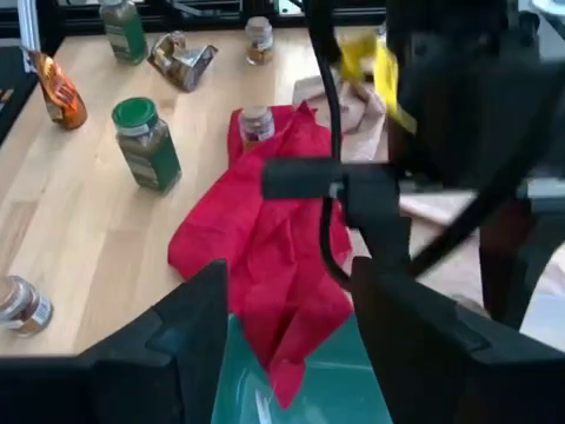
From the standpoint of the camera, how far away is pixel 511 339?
0.066 metres

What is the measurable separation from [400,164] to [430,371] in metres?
0.128

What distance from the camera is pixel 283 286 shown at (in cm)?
31.1

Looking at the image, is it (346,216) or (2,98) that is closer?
(346,216)

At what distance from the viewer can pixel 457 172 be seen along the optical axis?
14.0 centimetres

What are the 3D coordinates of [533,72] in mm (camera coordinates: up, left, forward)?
(40, -72, 116)

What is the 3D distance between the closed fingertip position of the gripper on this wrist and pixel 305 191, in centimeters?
7.3

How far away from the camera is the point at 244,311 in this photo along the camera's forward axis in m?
0.277

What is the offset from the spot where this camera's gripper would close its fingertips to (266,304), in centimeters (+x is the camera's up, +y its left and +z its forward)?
(-4.9, 1.4, 17.0)

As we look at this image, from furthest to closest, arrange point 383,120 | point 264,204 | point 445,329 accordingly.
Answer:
point 383,120 → point 264,204 → point 445,329

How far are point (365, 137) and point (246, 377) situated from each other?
29.5 centimetres

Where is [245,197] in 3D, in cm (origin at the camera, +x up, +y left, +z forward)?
(1.6, 4.2, 42.0)

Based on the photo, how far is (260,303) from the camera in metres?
0.279

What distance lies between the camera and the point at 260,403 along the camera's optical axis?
0.310 metres

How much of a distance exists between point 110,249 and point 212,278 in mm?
354

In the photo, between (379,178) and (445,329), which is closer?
(445,329)

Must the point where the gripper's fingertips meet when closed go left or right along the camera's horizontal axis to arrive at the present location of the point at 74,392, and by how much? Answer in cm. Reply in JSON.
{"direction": "left", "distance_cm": 2.1}

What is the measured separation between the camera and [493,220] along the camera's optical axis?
204mm

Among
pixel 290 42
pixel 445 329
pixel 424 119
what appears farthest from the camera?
pixel 290 42

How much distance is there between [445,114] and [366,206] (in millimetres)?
51

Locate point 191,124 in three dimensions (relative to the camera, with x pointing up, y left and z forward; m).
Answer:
(0.120, 0.126, 0.515)

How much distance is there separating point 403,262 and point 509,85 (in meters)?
0.095

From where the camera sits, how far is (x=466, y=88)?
0.128 m

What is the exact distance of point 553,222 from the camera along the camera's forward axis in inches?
6.68

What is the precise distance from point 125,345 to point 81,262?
383mm

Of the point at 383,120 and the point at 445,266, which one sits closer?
the point at 445,266

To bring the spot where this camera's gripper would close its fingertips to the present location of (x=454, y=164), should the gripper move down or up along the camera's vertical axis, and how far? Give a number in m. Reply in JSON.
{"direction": "up", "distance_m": 0.035}
